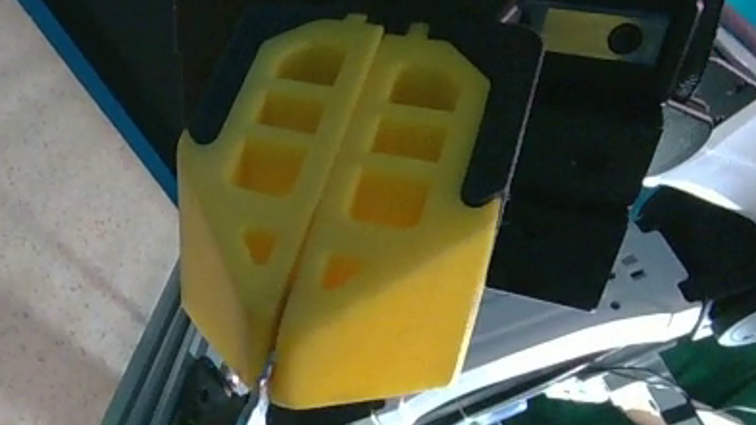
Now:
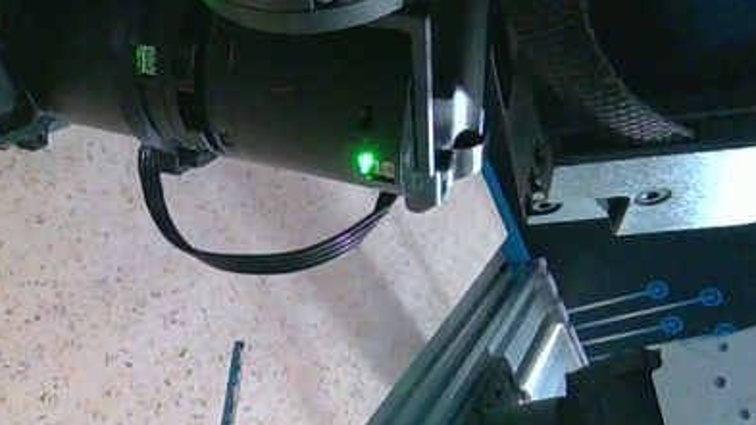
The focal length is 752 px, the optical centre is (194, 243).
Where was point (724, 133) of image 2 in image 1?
moved
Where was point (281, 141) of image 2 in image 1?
moved
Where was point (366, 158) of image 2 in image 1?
moved
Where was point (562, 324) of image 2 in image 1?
hidden
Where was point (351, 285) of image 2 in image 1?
[25, 357]
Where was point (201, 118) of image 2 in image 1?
moved
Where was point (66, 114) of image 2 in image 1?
moved
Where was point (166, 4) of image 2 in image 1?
moved
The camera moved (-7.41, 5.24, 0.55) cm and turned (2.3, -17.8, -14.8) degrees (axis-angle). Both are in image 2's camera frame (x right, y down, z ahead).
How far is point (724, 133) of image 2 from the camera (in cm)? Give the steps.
Match in image 1: it moved, so can't triangulate
Depth by eye ~ 12.7 cm
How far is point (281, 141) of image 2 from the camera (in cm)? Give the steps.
Match in image 1: it moved, so can't triangulate
Depth by eye ~ 16.6 cm
